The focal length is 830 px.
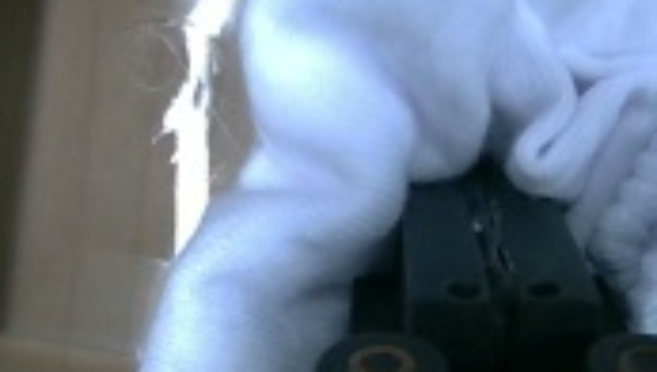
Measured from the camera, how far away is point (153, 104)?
14.3 centimetres

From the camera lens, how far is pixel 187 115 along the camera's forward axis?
14.3 cm

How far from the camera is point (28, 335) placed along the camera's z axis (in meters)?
0.152

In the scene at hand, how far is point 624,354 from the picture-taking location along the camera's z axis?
2.78 inches

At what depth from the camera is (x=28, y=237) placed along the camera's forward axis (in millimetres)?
149
